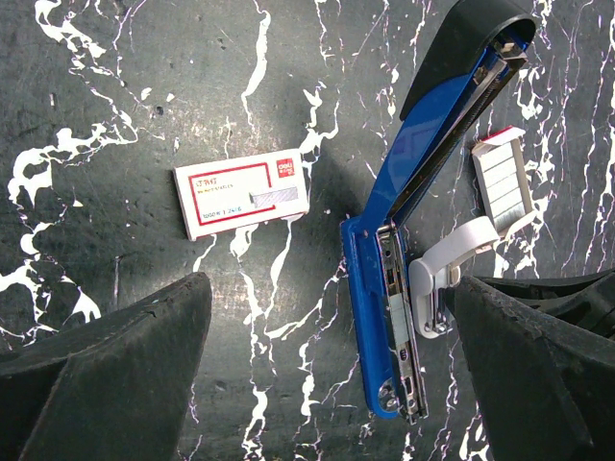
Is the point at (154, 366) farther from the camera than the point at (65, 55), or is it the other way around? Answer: point at (65, 55)
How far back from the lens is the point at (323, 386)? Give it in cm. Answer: 28.3
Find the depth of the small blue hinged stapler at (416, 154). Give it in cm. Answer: 19.2
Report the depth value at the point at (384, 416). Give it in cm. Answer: 29.8
